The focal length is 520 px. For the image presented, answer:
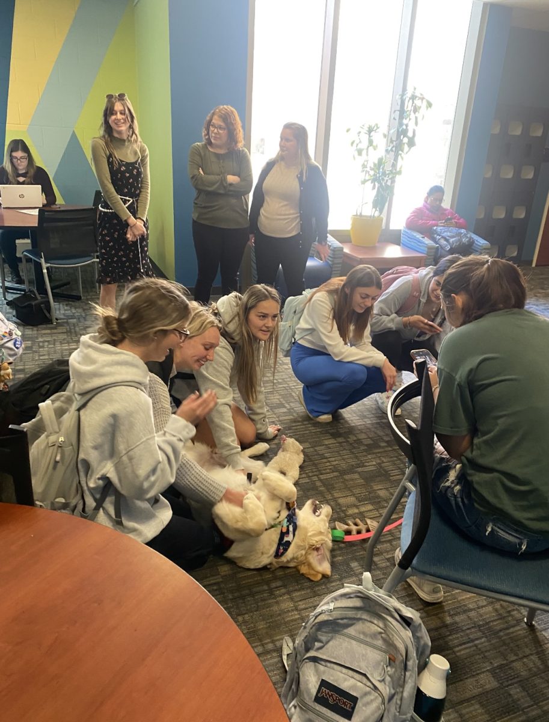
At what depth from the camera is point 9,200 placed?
4.03 meters

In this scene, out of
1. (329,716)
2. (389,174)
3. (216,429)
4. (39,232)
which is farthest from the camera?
(389,174)

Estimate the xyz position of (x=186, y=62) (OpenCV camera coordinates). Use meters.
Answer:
(-0.66, -2.24, 3.94)

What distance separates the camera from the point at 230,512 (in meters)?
1.63

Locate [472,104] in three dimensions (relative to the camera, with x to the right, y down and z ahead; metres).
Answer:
(2.02, -2.61, 5.31)

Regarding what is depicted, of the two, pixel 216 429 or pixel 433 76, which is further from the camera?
pixel 433 76

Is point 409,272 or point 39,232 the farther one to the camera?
point 39,232

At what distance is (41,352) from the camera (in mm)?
3357

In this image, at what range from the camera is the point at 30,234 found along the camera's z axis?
4012mm

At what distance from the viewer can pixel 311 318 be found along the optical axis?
2.63m

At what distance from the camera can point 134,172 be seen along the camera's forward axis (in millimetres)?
3383

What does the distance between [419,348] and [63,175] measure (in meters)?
4.13

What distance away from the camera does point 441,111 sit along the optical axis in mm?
5441

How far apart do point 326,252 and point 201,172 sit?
1063 mm

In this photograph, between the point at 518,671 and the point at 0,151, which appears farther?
the point at 0,151

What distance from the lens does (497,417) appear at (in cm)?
127

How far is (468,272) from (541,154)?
5.87m

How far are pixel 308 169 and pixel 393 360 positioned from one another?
152 centimetres

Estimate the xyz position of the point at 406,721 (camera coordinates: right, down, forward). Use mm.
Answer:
(273, 746, 1083)

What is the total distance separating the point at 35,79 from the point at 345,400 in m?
4.33

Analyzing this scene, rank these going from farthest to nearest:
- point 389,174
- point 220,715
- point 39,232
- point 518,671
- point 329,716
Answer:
point 389,174
point 39,232
point 518,671
point 329,716
point 220,715

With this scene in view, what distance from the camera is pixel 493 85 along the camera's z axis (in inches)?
209

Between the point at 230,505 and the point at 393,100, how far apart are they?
4.84 m
